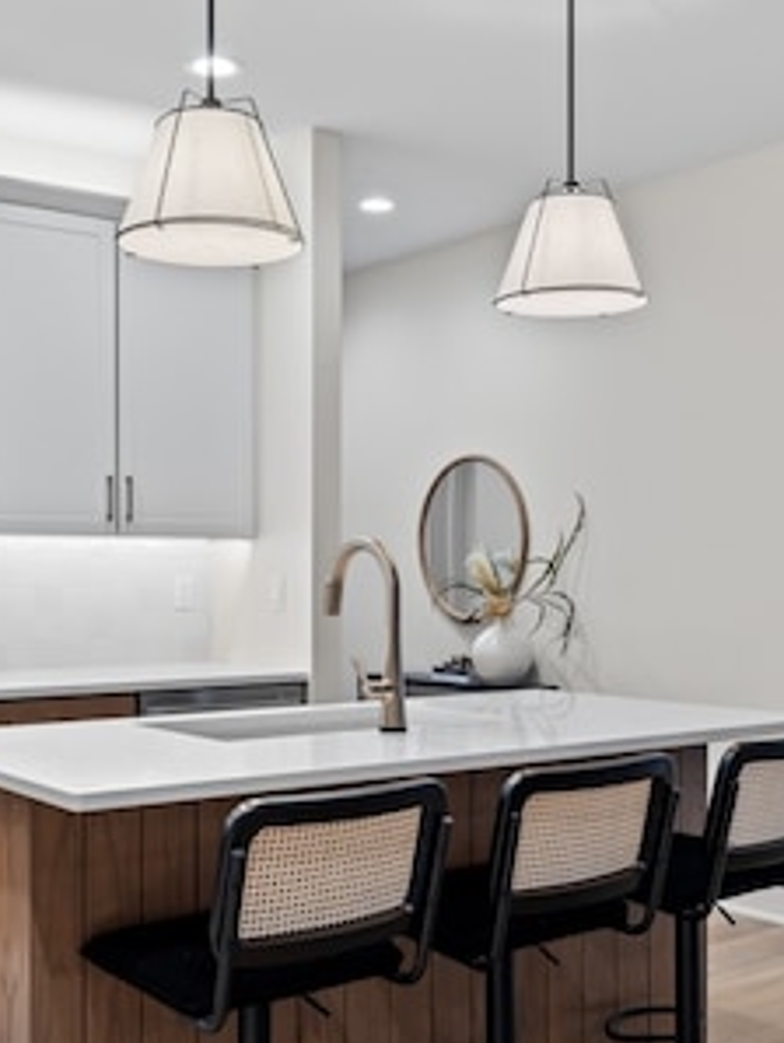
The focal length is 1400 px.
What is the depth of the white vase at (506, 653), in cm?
365.0
